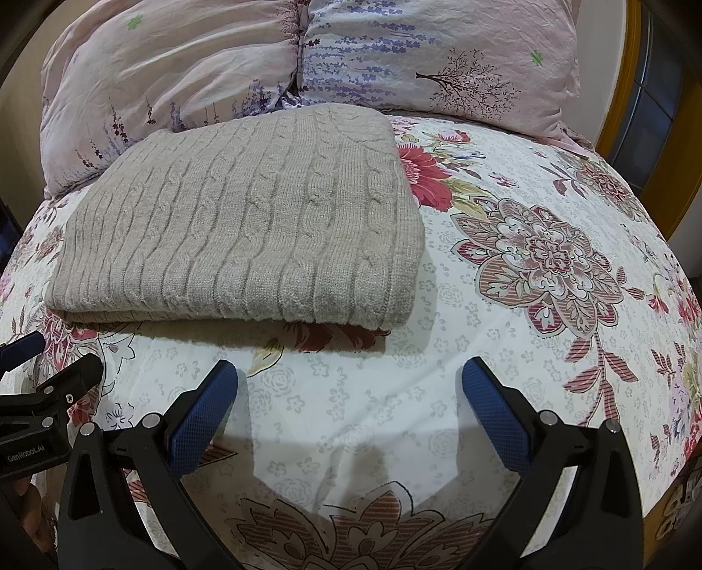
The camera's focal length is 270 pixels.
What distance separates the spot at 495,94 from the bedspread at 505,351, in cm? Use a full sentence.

Going straight from the spot at 495,94 to the bedspread at 505,351 covers 33.3 cm.

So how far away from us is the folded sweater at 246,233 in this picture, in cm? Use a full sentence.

From the viewpoint of this photo, the folded sweater at 246,233 is 11.1 cm away.

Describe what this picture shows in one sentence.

A folded beige cable-knit item lies on a floral-covered bed in front of pink pillows, with a gripper's two blue-padded jaws in the foreground.

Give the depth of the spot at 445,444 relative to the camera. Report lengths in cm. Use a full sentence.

The spot at 445,444 has a depth from the camera of 9.0 cm.

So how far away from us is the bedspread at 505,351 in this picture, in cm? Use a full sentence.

From where the picture was taken, the bedspread at 505,351 is about 11.3 cm away.

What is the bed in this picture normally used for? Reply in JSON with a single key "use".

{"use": "sleeping"}

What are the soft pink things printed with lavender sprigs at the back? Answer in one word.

Pillows

